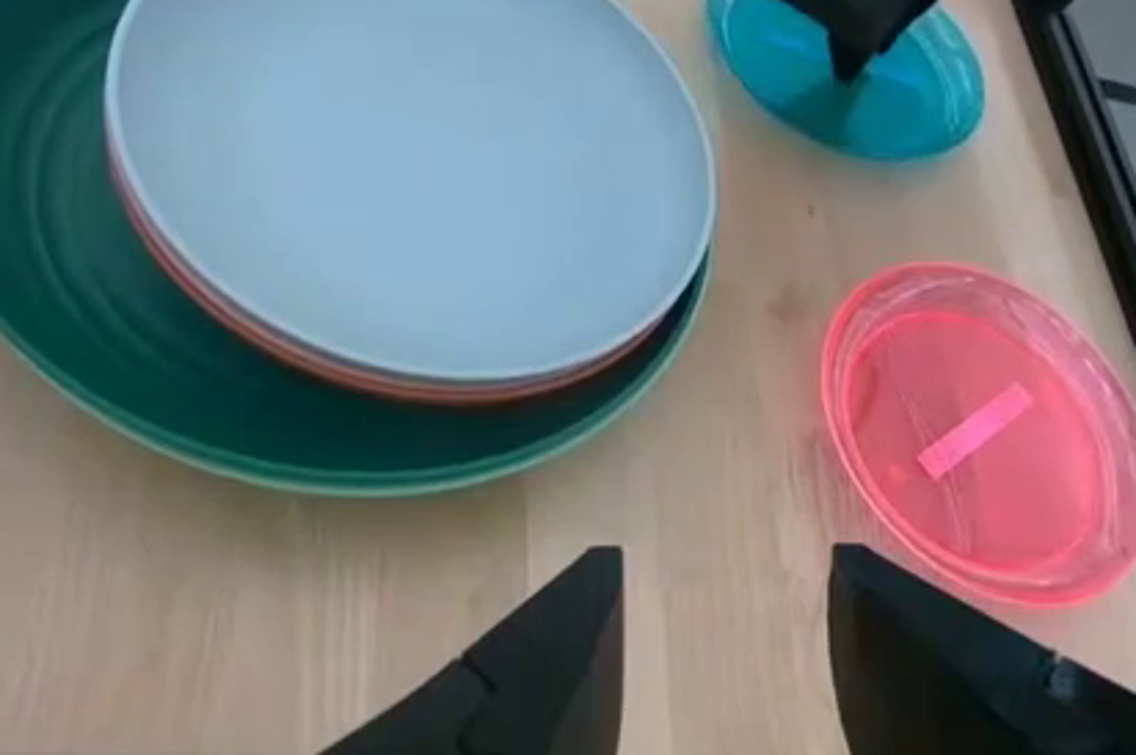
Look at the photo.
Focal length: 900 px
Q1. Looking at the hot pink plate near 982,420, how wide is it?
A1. Roughly 15.4cm

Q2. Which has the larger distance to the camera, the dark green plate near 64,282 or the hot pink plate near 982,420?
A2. The hot pink plate

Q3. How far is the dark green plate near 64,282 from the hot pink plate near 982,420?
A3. Roughly 33.5cm

